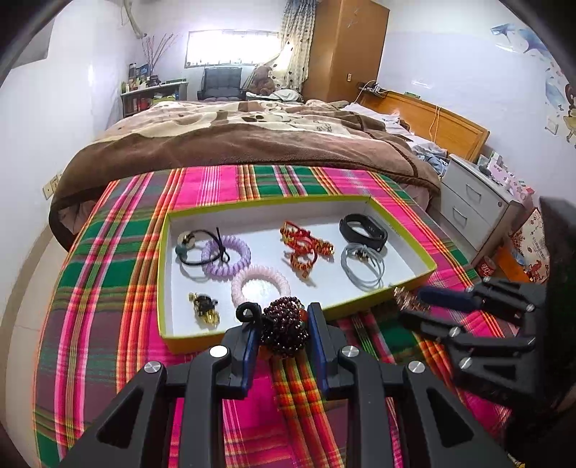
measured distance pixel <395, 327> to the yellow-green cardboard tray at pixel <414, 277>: 5 cm
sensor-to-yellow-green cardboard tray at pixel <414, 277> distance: 19 cm
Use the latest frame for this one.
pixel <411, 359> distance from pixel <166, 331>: 21 cm
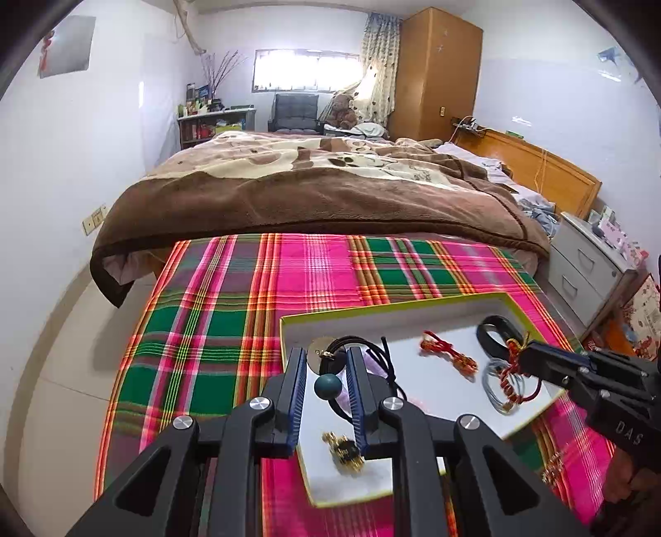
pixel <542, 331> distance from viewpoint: 26 cm
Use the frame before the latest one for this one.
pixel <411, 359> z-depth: 16 cm
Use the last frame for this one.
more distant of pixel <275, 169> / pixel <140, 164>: pixel <140, 164>
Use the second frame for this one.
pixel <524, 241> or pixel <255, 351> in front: pixel <255, 351>
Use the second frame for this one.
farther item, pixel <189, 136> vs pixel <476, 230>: pixel <189, 136>
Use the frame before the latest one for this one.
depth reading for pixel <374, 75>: 165 cm
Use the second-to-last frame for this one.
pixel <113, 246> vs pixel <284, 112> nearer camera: pixel <113, 246>
